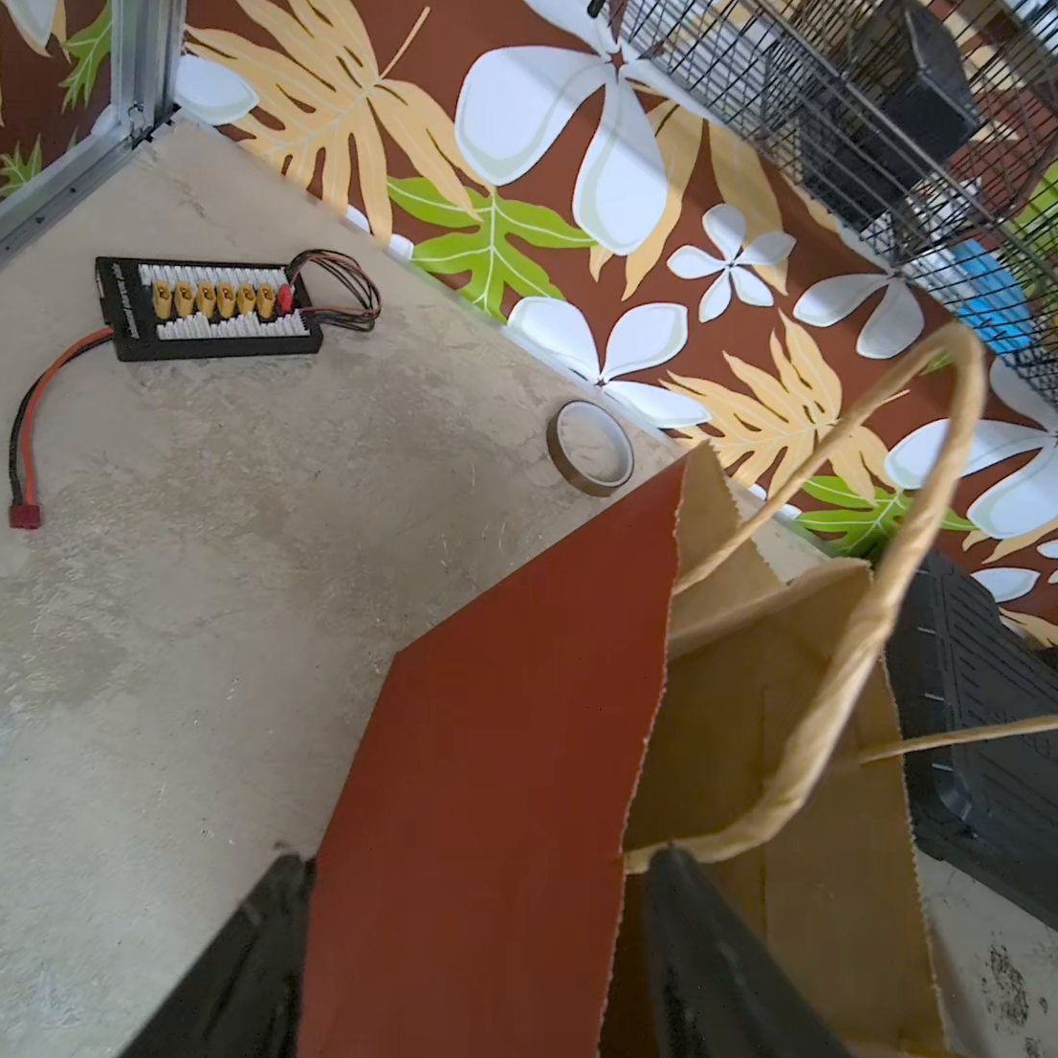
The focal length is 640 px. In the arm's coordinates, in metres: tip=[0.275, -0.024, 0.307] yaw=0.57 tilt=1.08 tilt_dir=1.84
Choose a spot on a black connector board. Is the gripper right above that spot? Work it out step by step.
Black connector board: pixel (227, 334)
Going straight down, the gripper lands at: (207, 921)
Error right in the image: about -0.059 m (measured parallel to the ground, though from here the point appears right of the landing spot)
Error up in the image: about 0.331 m
Image right, in the arm's axes = (cos(yaw), sin(yaw)) = (cos(0.57), sin(0.57)) = (0.842, 0.540)
Image up, in the arm's axes = (-sin(yaw), cos(yaw)) = (-0.540, 0.842)
Move = error right * image right + error up * image up = -0.059 * (0.842, 0.540) + 0.331 * (-0.540, 0.842) = (-0.228, 0.247) m
Target = tip + move = (0.275, -0.024) + (-0.228, 0.247) = (0.047, 0.223) m
Distance to move = sqrt((-0.228)^2 + 0.247^2) = 0.336 m
Lined up (within 0.02 m)? 0.336 >= 0.02, so no
